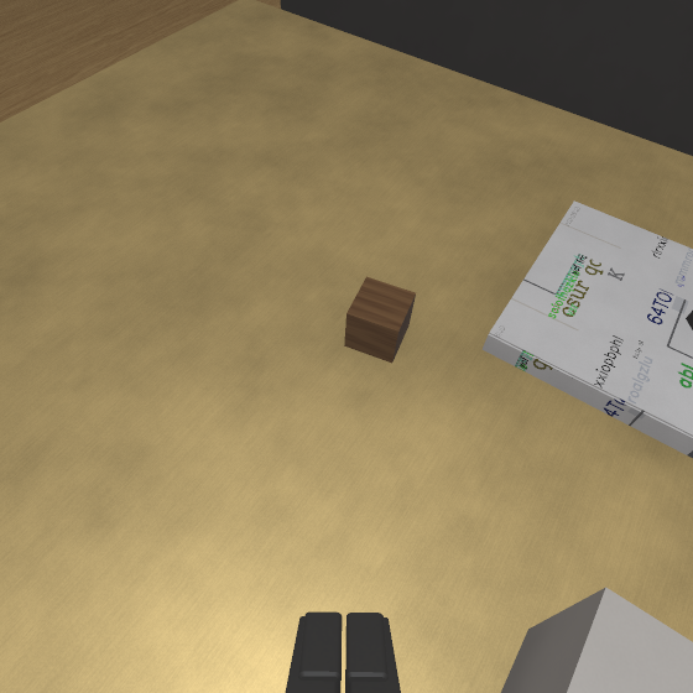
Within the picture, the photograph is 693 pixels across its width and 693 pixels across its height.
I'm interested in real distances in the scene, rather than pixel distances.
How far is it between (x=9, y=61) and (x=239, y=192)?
87.58 inches

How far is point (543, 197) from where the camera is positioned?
389 millimetres

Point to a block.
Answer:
[379, 319]

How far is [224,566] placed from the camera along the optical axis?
0.764 feet

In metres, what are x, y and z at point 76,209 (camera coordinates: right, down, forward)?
(-0.179, -0.090, 0.360)

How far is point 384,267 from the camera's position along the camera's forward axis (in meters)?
0.341

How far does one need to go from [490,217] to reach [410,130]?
4.38 inches

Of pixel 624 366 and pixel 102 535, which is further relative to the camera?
pixel 624 366

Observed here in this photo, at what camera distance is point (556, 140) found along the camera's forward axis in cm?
43.2

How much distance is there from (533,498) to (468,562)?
46mm

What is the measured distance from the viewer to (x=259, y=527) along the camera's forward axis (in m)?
0.243

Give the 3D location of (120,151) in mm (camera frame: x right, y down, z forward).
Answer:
(-165, -143, 399)

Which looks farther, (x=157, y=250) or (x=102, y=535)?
(x=157, y=250)

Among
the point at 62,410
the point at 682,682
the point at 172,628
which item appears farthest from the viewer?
the point at 62,410

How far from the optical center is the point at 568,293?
1.033 feet

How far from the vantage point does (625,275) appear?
1.069ft

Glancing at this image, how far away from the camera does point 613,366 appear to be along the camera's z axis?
286 millimetres

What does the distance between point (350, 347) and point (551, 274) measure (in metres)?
0.129
